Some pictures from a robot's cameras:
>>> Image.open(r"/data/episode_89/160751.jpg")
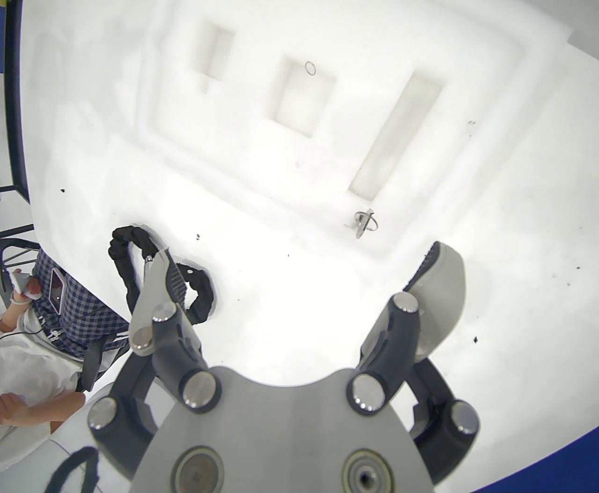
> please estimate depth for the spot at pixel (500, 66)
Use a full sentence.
The range from the camera to the spot at pixel (500, 66) is 124 millimetres.
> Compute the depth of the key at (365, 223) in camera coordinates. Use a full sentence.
Seen from the camera, the key at (365, 223) lies at a depth of 188 millimetres.
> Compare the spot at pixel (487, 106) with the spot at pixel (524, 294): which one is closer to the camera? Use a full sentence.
Comparing the spot at pixel (487, 106) with the spot at pixel (524, 294), the nearer to the camera is the spot at pixel (487, 106).
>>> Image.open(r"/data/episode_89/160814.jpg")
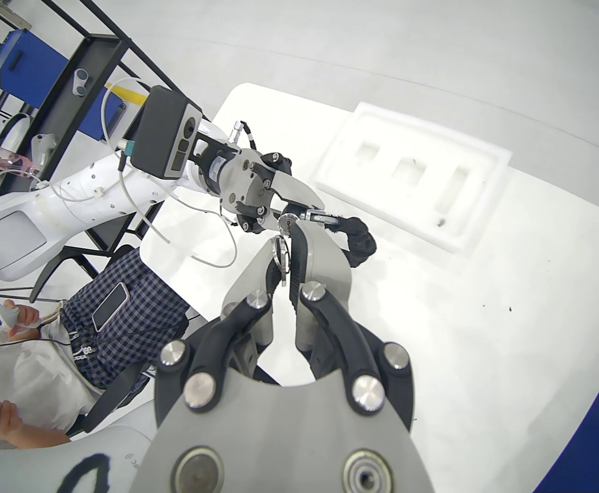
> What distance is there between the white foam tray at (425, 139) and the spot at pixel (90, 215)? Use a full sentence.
The estimated distance from the spot at pixel (90, 215) to the white foam tray at (425, 139) is 598 millimetres.
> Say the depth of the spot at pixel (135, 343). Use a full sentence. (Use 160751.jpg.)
From the lens, the spot at pixel (135, 343) is about 81 millimetres away.
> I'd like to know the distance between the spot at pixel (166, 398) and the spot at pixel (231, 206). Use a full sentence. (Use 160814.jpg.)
The 3D distance between the spot at pixel (166, 398) and the spot at pixel (231, 206) comes to 211 millimetres.
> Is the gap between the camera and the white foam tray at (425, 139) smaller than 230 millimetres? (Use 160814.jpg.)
no
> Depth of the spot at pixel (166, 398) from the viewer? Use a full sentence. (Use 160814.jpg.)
The camera is separated from the spot at pixel (166, 398) by 60 millimetres.
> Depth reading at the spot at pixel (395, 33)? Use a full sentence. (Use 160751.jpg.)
In camera coordinates, the spot at pixel (395, 33) has a depth of 140 millimetres.
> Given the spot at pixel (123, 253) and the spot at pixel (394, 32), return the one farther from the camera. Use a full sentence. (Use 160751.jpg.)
Of the two, the spot at pixel (123, 253) and the spot at pixel (394, 32), the farther is the spot at pixel (123, 253).
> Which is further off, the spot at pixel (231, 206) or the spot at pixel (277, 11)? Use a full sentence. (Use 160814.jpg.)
Given the spot at pixel (231, 206) and the spot at pixel (277, 11), the farther one from the lens is the spot at pixel (277, 11).
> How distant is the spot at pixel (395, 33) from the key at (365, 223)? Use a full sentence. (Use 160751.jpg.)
As the crow flies, the key at (365, 223) to the spot at pixel (395, 33) is 137 millimetres.
